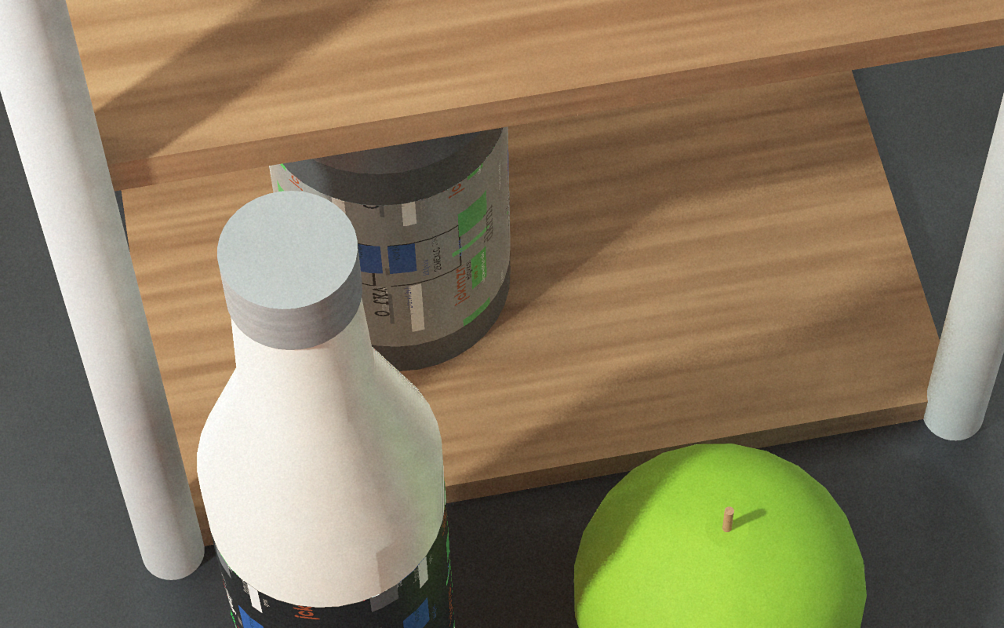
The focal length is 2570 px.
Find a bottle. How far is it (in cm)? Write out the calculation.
Position in the image: (318, 439)
Opposite edges: (206, 420), (429, 405)
Span in pixels = √((429 - 206)² + (420 - 405)²) = 224 px
True span ≈ 5.4 cm
Distance from the camera = focal length × true span / span in pixels = 2570 × 5.4 / 224 = 62.0 cm
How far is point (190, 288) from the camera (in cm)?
80.4
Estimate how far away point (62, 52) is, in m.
0.550
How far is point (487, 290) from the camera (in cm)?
77.4
